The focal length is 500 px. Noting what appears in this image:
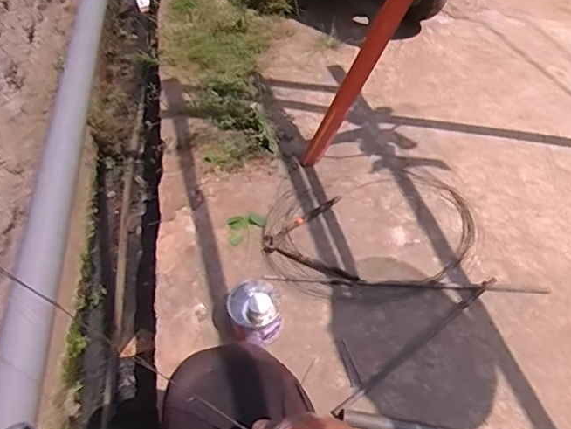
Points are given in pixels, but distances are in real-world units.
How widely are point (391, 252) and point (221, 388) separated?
696mm

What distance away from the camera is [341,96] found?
3.560ft

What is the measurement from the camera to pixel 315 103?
140.3cm

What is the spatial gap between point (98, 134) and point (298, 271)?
2.684ft

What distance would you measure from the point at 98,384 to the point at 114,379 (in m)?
0.034

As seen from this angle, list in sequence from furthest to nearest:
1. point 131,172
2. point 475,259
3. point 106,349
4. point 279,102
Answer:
point 131,172, point 279,102, point 106,349, point 475,259

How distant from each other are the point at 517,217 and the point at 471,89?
42.8cm

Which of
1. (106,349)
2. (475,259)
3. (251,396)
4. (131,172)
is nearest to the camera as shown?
(251,396)

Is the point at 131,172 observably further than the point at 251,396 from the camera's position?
Yes

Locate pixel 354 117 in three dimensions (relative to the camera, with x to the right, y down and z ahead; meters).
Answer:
(0.185, -0.261, 1.339)

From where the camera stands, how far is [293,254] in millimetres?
1072

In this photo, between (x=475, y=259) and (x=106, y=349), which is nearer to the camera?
(x=475, y=259)

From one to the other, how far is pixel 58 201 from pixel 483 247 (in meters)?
0.989

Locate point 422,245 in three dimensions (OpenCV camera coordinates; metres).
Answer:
(0.298, 0.066, 1.085)

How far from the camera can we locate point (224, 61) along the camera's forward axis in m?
1.434

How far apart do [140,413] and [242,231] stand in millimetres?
439

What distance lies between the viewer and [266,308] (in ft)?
2.932

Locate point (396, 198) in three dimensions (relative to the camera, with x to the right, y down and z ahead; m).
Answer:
(0.260, -0.037, 1.161)

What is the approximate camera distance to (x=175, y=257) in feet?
3.579

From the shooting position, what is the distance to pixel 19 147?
1168mm

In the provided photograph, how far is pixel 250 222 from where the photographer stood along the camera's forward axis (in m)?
1.122

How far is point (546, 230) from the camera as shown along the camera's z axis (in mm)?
1086

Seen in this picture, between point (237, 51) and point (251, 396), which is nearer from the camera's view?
point (251, 396)
